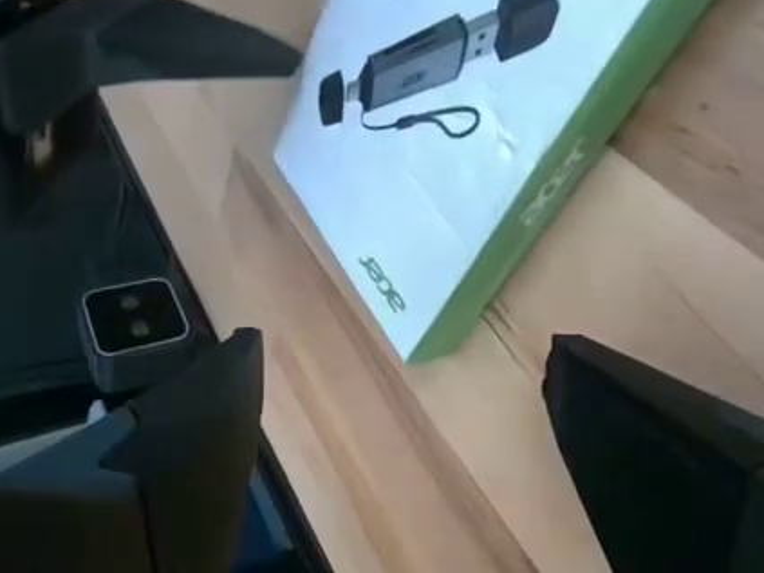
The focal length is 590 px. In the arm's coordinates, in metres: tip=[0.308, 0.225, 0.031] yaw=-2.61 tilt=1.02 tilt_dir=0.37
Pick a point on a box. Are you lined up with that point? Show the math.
Box: pixel (503, 28)
Spot straight below the gripper: (546, 317)
Error right in the image: about -0.004 m
Error up in the image: about 0.059 m
Image right, in the arm's axes = (cos(yaw), sin(yaw)) = (cos(-2.61), sin(-2.61)) = (-0.862, -0.507)
Image up, in the arm's axes = (-sin(yaw), cos(yaw)) = (0.507, -0.862)
Move = error right * image right + error up * image up = -0.004 * (-0.862, -0.507) + 0.059 * (0.507, -0.862) = (0.033, -0.049) m
New position = tip + move = (0.308, 0.225) + (0.033, -0.049) = (0.341, 0.176) m
Length of the move = sqrt(0.033^2 + (-0.049)^2) = 0.059 m
Lined up (within 0.02 m)? 0.059 >= 0.02, so no
